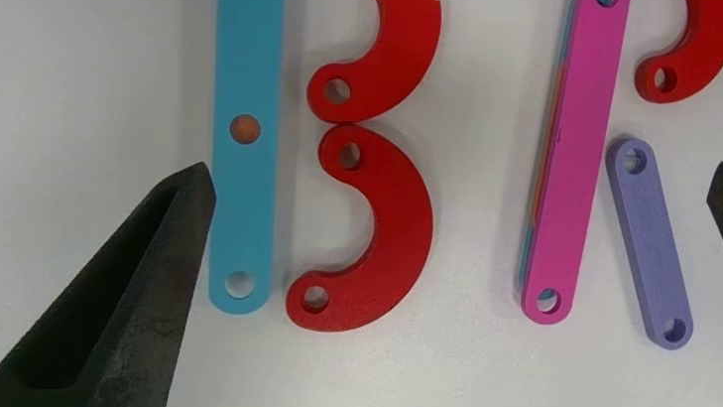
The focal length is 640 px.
Input: does the camera sit more than 32 centimetres from the spot at x=97, y=43
Reply YES or NO.
Output: NO
Input: what's the real distance the spot at x=358, y=2 to the spot at x=137, y=387
Round it. Don't use digits.
Output: Sixteen centimetres
Input: Estimate the distance from the camera to the spot at x=666, y=218. Round it. Don't use digits.
Output: Twenty-four centimetres
